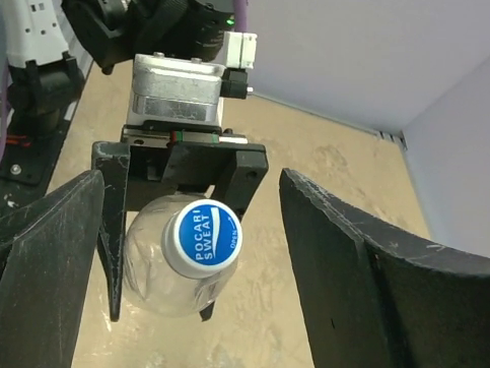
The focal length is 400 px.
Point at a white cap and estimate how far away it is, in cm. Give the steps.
Location: (203, 236)
Opposite edges: (171, 264), (234, 214)
Size in the image = √((234 - 171)² + (264 - 214)²) = 80 px
Physical size ≈ 3.3 cm
Distance = focal length · physical size / size in the image = 400 · 3.3 / 80 = 16.5 cm
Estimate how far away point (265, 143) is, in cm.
76.6
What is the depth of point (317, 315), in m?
0.103
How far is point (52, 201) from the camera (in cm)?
10.8
